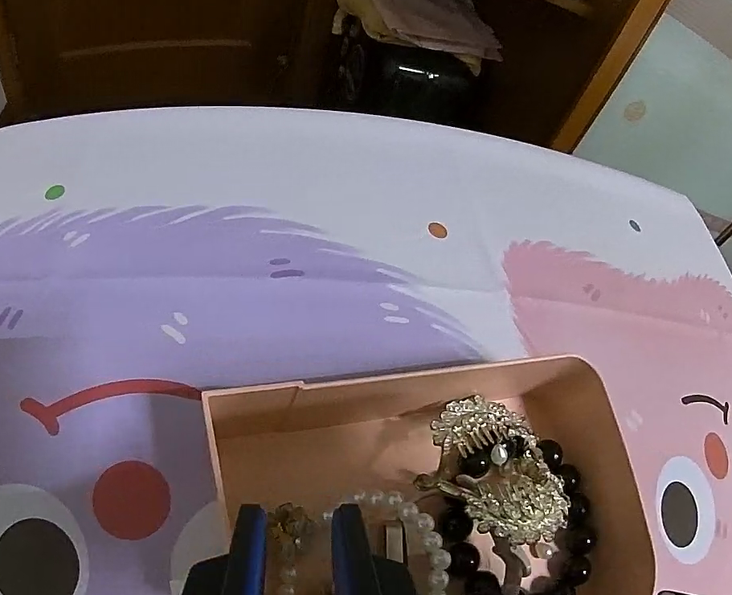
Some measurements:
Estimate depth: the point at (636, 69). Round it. 73cm
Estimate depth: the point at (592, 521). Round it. 20cm
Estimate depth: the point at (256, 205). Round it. 27cm
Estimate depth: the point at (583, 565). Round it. 19cm
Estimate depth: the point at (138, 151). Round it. 27cm
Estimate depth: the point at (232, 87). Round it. 134cm
